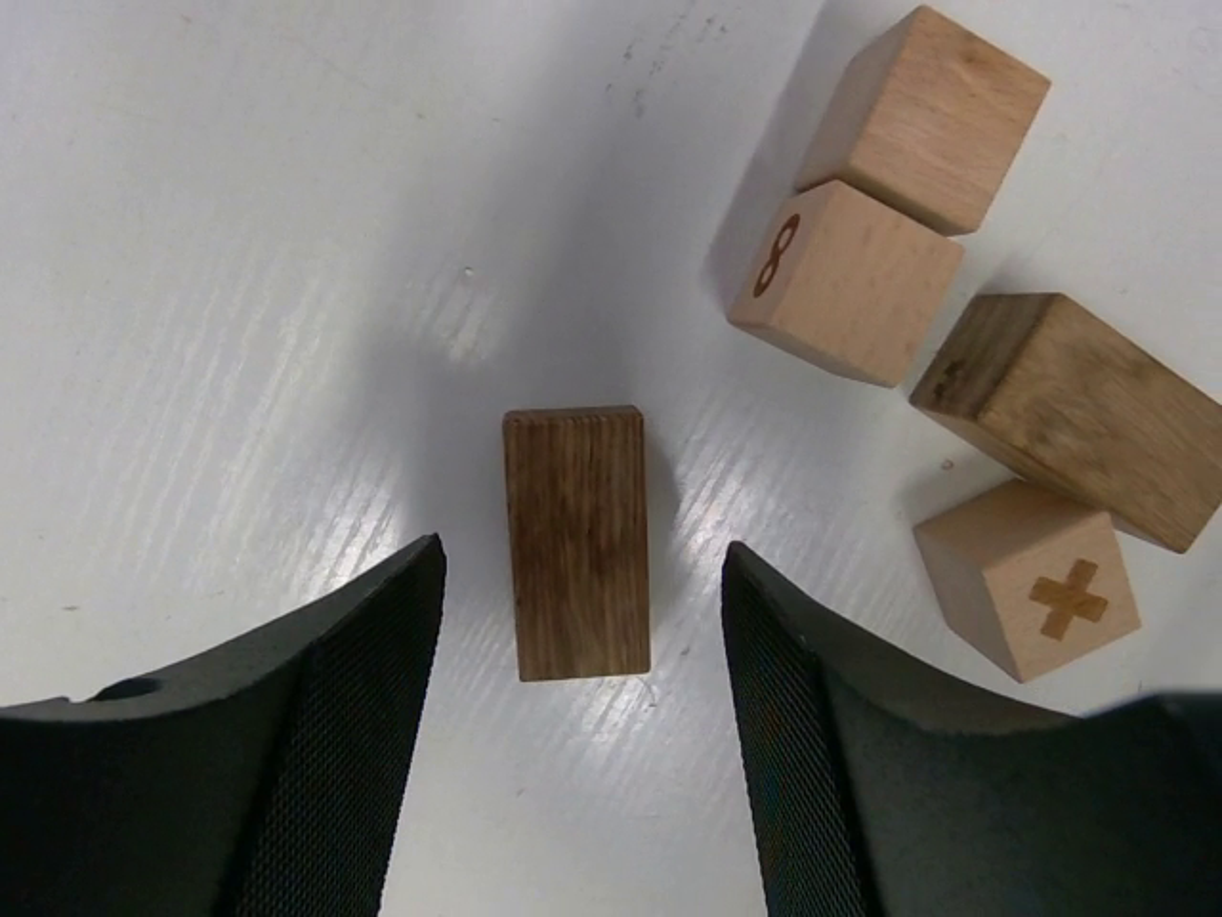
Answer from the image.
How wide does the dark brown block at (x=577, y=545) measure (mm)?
That'd be about 30mm.
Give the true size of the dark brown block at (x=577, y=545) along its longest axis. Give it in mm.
About 60mm.
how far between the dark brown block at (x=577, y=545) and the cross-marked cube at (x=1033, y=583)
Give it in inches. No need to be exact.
4in
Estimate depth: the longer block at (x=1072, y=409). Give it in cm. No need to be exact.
The depth is 15cm.
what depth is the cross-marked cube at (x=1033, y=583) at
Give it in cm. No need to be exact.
Somewhere near 16cm.
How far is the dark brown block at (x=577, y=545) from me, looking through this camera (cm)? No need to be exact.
Its depth is about 16cm.
